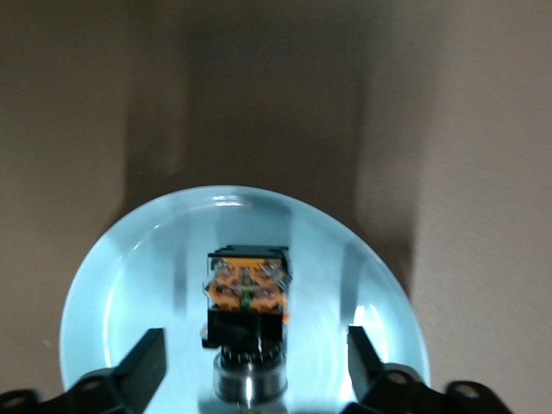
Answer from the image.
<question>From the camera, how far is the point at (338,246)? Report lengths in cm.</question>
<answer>approx. 15.9 cm</answer>
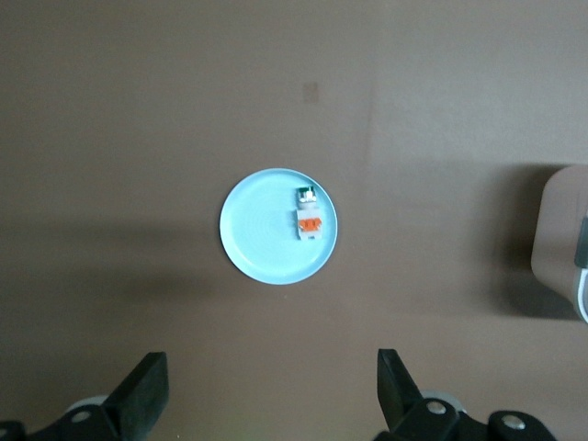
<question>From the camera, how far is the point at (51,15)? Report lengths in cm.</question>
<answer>approx. 52.8 cm</answer>
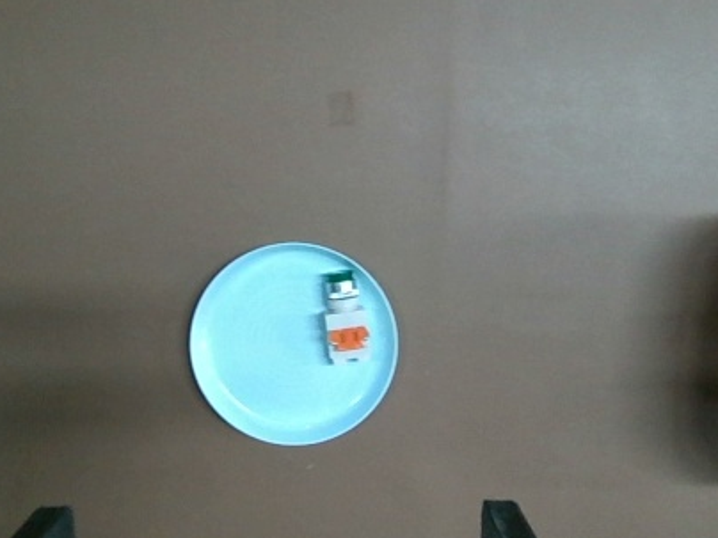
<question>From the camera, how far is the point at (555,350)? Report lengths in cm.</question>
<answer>approx. 64.6 cm</answer>
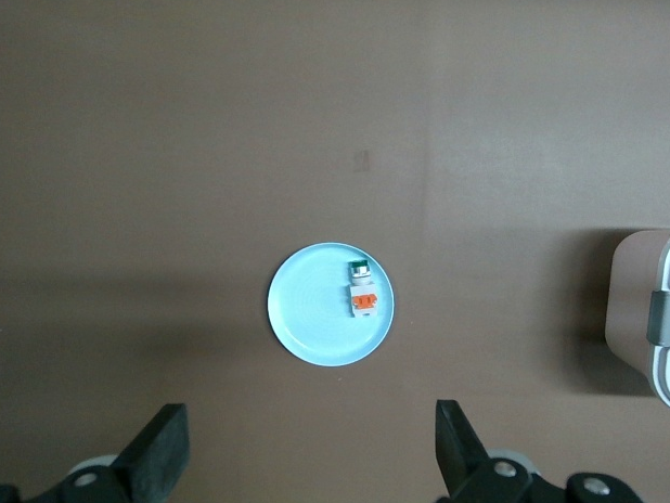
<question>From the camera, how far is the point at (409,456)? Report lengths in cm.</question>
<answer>approx. 65.5 cm</answer>
